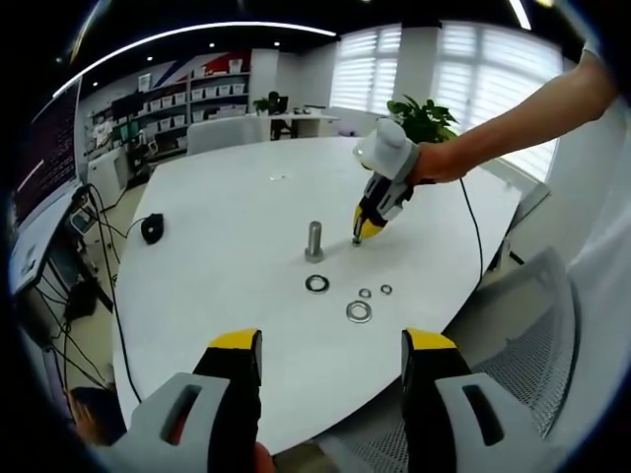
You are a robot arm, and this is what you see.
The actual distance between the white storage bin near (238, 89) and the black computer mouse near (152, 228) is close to 443.9 cm.
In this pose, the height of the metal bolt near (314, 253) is 6.8 cm.
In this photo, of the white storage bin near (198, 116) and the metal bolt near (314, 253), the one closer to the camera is the metal bolt.
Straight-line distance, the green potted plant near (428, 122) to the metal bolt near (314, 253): 89.7 cm.
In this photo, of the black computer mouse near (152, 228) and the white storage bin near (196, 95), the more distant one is the white storage bin.
